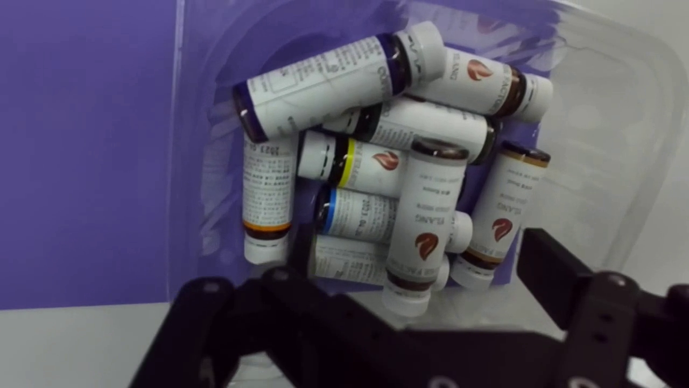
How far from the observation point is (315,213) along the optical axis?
194 millimetres

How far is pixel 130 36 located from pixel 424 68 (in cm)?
12.5

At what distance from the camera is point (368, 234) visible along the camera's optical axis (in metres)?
0.19

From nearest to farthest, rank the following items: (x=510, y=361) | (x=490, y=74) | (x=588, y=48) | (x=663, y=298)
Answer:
(x=510, y=361)
(x=663, y=298)
(x=490, y=74)
(x=588, y=48)

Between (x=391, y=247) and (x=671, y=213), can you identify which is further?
(x=671, y=213)

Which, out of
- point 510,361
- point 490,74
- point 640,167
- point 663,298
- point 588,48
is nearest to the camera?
point 510,361

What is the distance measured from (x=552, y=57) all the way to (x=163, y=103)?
0.19 m

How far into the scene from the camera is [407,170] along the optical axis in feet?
0.55

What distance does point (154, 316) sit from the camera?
0.22 m

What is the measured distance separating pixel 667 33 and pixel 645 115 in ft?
0.13

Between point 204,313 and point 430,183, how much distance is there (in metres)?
0.10

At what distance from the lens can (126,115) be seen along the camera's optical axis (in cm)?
18.0

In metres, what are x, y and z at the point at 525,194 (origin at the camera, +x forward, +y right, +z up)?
(0.191, 0.086, 0.001)

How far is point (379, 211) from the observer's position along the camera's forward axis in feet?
0.61

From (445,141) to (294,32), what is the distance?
0.271 ft

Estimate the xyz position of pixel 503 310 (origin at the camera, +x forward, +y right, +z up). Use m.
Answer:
(0.245, 0.097, -0.071)

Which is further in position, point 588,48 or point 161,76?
point 588,48

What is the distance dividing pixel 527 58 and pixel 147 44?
0.17m

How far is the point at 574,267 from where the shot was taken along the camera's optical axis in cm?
12.7

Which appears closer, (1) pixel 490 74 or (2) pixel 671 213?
(1) pixel 490 74

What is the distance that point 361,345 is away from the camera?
0.08 meters

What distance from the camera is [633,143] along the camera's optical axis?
219mm

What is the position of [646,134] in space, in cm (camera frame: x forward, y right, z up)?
(21.8, 16.5, 3.4)
